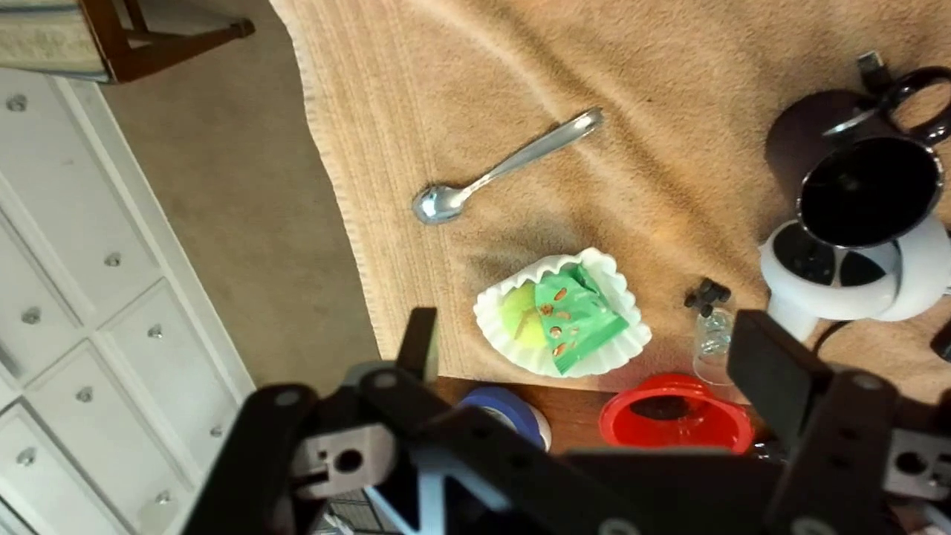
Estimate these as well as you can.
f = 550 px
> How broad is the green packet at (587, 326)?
~6.6 centimetres
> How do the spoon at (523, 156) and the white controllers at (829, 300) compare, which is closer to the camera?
the white controllers
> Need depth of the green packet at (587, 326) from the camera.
~50.6 centimetres
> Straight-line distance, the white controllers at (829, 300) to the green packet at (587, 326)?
~19.2 centimetres
